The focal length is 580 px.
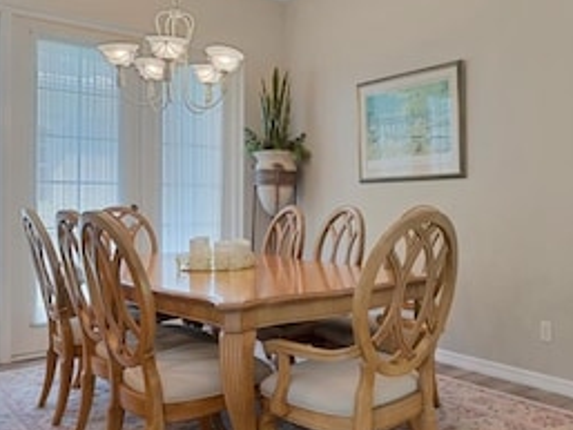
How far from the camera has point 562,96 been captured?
9.84 feet

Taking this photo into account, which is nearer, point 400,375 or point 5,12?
point 400,375

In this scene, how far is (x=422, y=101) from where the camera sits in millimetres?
3894

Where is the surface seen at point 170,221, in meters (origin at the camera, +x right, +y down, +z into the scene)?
(-0.84, 0.05, 4.86)

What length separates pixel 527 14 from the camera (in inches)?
126

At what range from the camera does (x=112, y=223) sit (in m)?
2.06

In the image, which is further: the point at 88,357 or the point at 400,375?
the point at 88,357

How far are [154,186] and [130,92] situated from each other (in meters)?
0.72

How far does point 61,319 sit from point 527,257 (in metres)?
2.44

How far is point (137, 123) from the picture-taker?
15.4 feet

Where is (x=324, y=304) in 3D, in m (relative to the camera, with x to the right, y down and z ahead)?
(0.16, 0.32, 2.13)

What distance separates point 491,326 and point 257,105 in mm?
2804

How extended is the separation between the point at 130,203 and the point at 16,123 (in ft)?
2.94

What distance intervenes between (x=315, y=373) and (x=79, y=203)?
2956mm

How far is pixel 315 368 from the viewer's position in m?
2.08

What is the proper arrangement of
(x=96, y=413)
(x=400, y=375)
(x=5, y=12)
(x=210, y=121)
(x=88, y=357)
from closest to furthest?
(x=400, y=375) → (x=88, y=357) → (x=96, y=413) → (x=5, y=12) → (x=210, y=121)

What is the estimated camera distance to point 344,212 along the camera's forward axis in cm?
340

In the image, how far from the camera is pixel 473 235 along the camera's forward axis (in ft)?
11.8

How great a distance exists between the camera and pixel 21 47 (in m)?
4.30

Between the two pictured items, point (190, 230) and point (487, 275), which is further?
point (190, 230)

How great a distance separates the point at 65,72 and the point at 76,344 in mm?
2157

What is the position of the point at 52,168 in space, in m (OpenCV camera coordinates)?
(-1.53, -0.32, 4.40)

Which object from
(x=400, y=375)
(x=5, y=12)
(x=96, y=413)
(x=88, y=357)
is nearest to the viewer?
(x=400, y=375)
